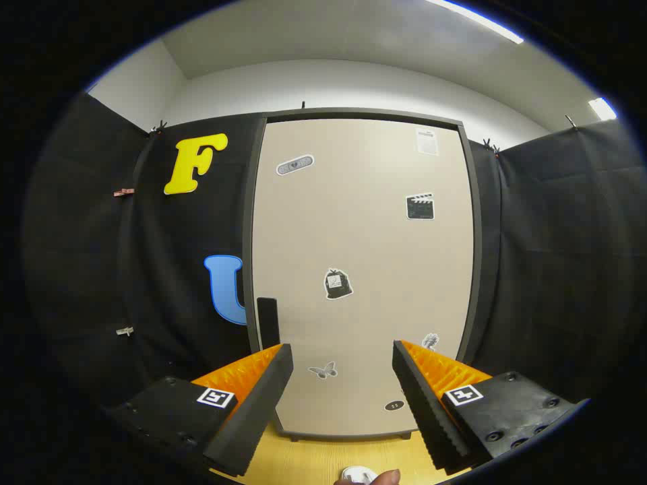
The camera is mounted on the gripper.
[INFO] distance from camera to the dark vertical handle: 328 millimeters
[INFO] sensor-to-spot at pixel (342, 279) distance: 319 millimeters
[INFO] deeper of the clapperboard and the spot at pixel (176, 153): The spot at pixel (176, 153)
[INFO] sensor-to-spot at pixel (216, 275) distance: 772 millimeters
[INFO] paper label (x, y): (426, 141)
